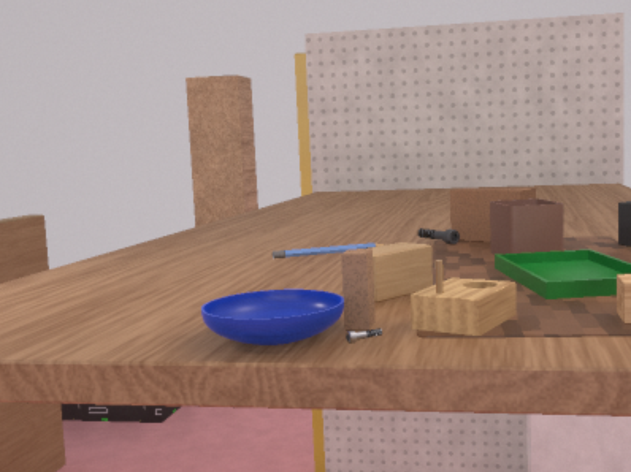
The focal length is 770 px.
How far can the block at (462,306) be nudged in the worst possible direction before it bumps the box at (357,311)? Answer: Around 3 cm.
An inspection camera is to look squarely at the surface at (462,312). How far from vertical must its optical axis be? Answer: Around 90°.
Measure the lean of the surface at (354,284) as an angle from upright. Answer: Around 0°.
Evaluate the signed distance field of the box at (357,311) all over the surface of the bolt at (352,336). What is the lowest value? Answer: Around 2 cm.
